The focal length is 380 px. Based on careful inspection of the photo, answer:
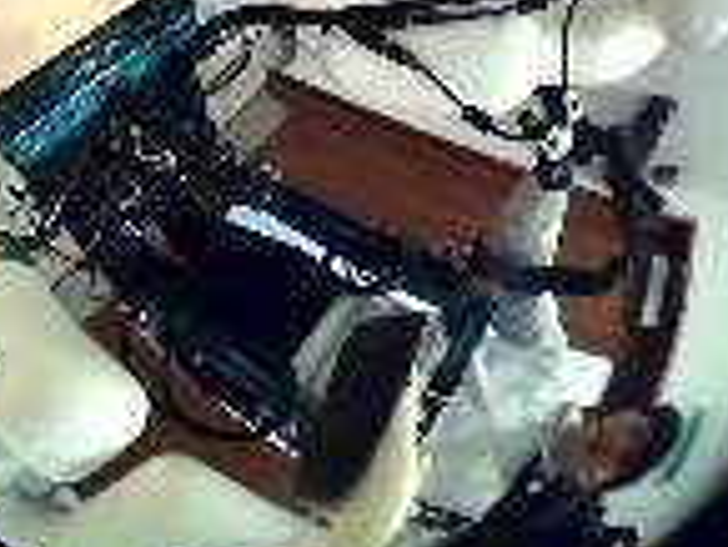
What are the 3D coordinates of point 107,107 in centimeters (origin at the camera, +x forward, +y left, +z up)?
(39.9, 32.2, 17.1)

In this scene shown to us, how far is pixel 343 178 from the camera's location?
64.95 inches

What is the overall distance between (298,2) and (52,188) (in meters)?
0.41

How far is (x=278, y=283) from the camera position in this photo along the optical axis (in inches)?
33.69

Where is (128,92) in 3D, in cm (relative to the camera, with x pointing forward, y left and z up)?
(39.2, 29.2, 19.0)

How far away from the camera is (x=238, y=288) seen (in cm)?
82.4

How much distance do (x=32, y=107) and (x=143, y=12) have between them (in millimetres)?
181

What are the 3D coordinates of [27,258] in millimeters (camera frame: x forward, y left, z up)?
(285, 273, -32)

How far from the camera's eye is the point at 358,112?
1.73m

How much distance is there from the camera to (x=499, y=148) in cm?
155.8

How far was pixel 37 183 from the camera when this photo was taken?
0.40 metres

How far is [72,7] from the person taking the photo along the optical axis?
22.6cm

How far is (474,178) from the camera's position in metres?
1.63

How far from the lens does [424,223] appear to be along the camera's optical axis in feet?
5.21
